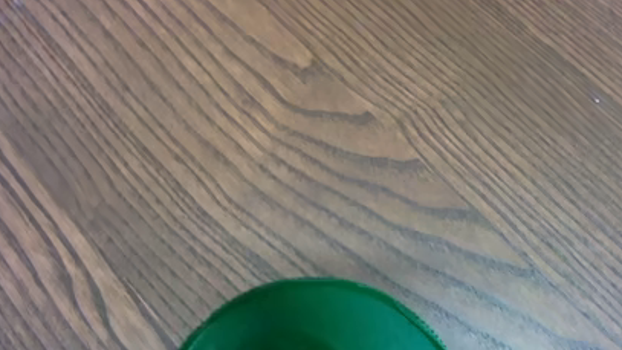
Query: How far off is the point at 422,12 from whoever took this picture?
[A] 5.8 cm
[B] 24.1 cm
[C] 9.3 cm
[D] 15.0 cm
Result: [B]
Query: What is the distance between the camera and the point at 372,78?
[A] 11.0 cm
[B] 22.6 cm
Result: [B]
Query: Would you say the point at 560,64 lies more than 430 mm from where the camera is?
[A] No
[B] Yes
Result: [A]
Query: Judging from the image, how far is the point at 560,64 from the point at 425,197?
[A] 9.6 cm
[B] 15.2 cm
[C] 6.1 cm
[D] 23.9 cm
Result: [A]
